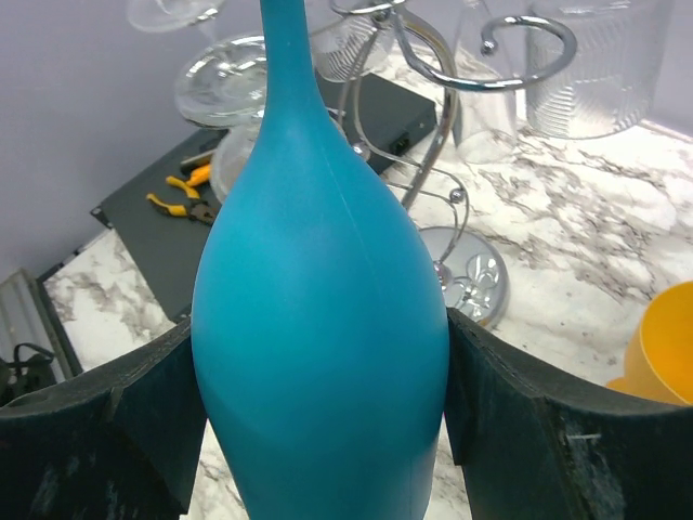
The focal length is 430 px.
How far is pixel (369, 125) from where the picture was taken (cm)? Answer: 58.2
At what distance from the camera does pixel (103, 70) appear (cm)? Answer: 60.4
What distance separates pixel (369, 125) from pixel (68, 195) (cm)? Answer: 48.4
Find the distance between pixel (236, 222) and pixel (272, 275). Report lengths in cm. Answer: 1.5
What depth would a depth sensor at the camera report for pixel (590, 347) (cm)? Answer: 39.9
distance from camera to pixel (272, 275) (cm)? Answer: 8.5
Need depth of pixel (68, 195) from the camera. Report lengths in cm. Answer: 66.2
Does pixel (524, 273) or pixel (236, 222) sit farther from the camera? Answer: pixel (524, 273)
